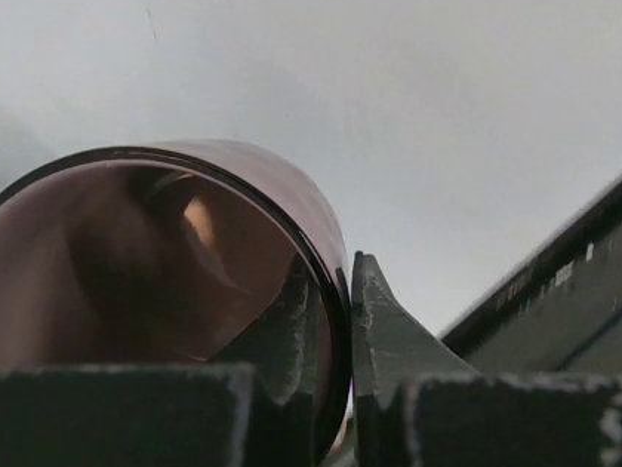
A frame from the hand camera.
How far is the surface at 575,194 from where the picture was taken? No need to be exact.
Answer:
39 cm
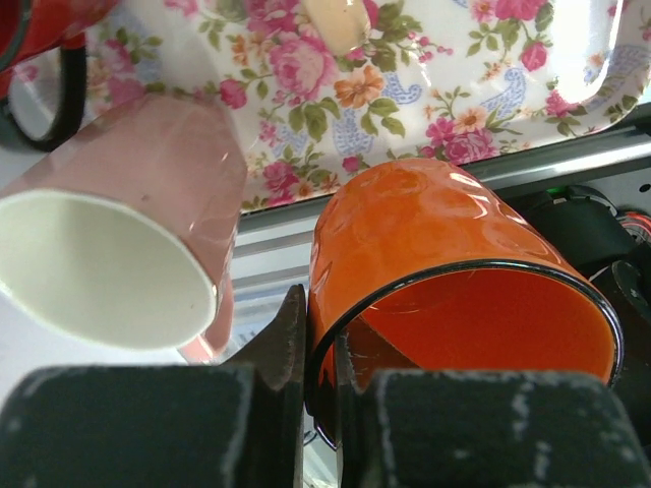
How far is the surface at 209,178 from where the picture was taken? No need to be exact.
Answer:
16 cm
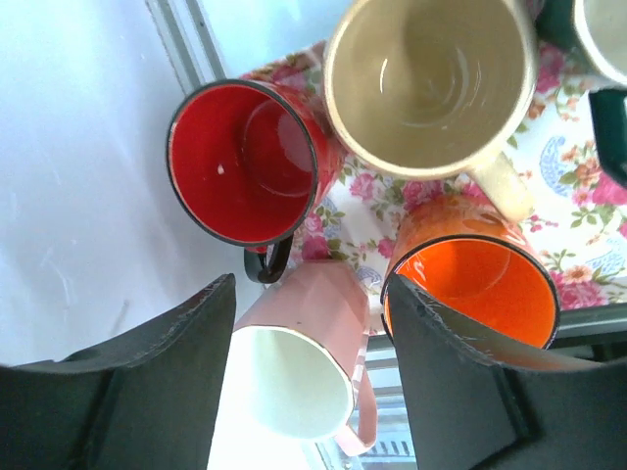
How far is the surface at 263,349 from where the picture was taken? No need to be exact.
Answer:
22 cm
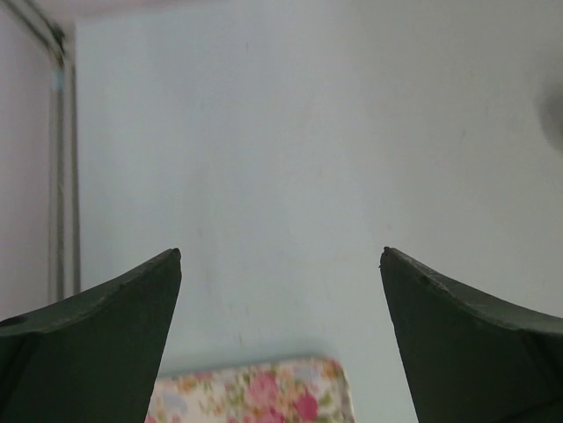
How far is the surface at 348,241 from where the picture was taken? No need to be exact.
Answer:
39 cm
